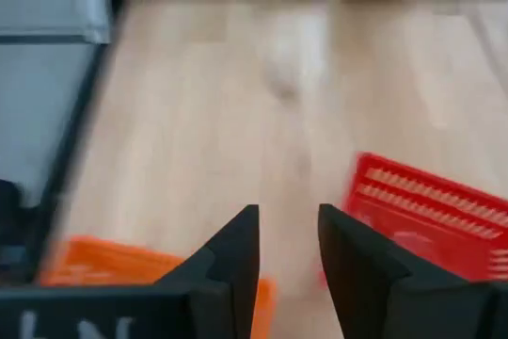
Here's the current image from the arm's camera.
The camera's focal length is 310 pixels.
Query: Tell me how far the end effector's fingertips are from the red basket at [486, 238]. Measure in cm.
Result: Approximately 23.8 cm.
Query: Tell me how far the end effector's fingertips are from the orange basket at [127, 269]. Measure in cm.
Result: Approximately 16.3 cm.
